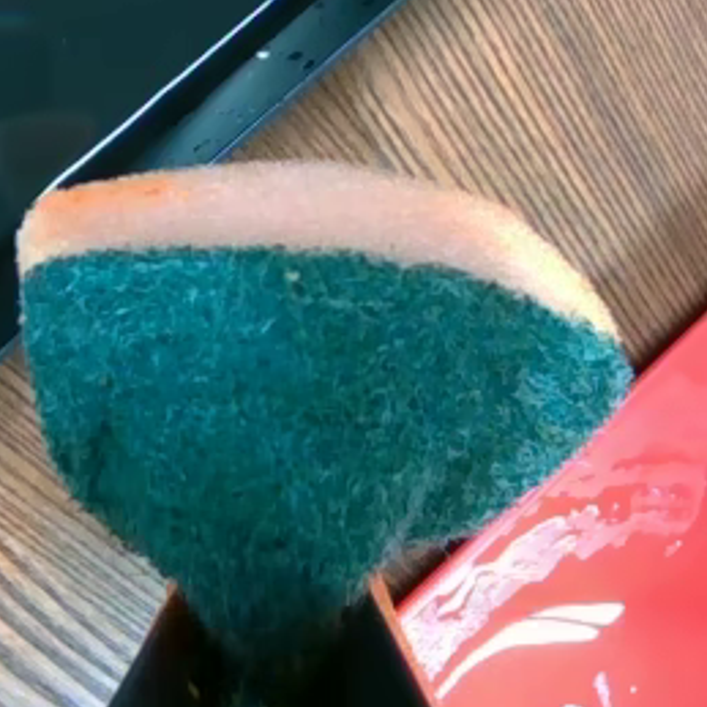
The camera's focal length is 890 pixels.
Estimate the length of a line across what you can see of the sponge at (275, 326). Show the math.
True size ≈ 4.2 cm
Opposite edges: (145, 178), (457, 533)
Apparent size = √((457 − 145)² + (533 − 178)²) = 473 px
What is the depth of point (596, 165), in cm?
21.8
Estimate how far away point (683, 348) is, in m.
0.236
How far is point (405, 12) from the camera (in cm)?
19.4
